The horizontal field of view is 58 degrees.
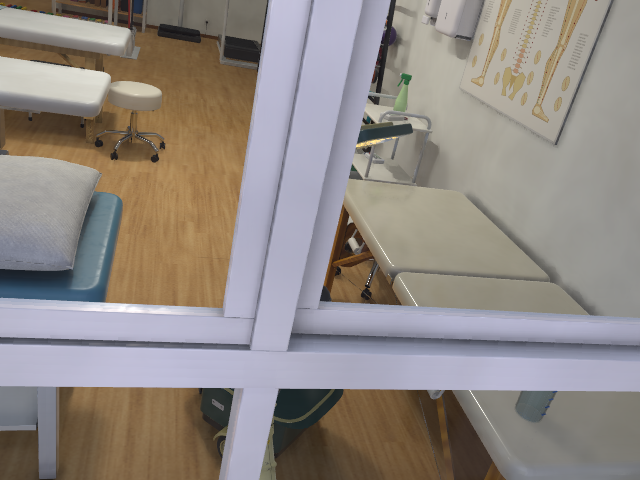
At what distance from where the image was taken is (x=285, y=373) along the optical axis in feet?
2.56

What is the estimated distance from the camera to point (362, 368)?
0.81m

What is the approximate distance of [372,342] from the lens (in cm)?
82.2

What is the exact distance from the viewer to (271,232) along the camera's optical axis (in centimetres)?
68.0

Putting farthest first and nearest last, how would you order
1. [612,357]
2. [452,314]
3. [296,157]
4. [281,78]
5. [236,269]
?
[612,357], [452,314], [236,269], [296,157], [281,78]

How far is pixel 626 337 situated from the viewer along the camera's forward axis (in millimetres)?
945

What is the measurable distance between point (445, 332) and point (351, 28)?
46.9 centimetres

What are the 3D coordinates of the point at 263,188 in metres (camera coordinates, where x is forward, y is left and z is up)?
(0.655, 0.064, 0.058)

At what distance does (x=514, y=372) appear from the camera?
0.88m

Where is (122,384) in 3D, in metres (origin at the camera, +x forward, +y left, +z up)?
(0.733, 0.251, -0.183)

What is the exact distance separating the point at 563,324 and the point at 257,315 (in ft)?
1.61

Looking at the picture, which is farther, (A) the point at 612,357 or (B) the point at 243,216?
(A) the point at 612,357

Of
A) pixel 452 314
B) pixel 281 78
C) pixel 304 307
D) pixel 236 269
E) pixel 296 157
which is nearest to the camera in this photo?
pixel 281 78

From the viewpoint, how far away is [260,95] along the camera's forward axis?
1.984 ft

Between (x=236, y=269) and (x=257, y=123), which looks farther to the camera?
(x=236, y=269)

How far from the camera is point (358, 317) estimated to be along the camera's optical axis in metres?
0.81

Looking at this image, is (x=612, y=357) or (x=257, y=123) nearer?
(x=257, y=123)

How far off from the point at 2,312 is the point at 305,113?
0.41 meters

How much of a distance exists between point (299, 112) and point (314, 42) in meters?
0.07

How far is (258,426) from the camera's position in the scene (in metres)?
0.82

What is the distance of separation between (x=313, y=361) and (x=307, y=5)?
44.8cm

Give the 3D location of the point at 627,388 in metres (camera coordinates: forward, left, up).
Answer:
(0.950, -0.506, -0.244)

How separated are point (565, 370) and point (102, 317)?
68.3 centimetres
